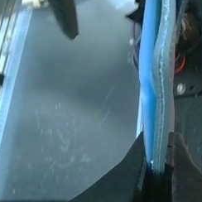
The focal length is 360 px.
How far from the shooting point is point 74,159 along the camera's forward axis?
2.087 feet

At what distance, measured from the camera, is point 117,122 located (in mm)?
604

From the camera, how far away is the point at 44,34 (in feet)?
2.734

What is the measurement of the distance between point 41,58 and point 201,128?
428mm

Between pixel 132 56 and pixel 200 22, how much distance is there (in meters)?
0.140

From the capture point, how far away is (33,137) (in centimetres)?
72.7

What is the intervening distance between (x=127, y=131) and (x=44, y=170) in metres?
0.182

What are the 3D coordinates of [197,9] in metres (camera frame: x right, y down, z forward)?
(0.161, -0.154, 0.575)

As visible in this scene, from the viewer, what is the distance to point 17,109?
79.1 cm

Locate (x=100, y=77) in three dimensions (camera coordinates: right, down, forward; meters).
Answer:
(0.002, -0.044, 0.670)

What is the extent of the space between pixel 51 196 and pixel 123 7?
35.0cm

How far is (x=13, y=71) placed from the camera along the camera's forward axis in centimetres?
85.1

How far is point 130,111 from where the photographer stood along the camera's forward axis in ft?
1.954

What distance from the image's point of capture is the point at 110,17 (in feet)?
2.352
